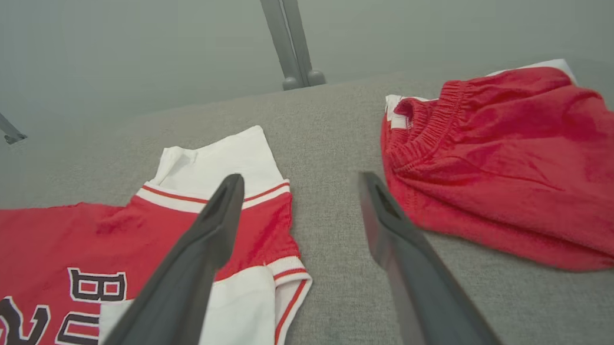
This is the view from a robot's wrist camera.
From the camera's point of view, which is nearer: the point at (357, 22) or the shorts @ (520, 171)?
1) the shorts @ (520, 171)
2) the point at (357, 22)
1

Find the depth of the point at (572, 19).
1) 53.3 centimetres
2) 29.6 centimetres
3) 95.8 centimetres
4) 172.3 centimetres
1

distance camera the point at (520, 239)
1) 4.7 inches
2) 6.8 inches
2

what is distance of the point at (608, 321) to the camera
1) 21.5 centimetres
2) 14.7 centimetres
2

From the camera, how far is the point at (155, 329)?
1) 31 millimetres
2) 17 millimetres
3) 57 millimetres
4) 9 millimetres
3

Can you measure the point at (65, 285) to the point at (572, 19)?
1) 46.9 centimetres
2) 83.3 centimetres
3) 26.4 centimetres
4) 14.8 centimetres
2

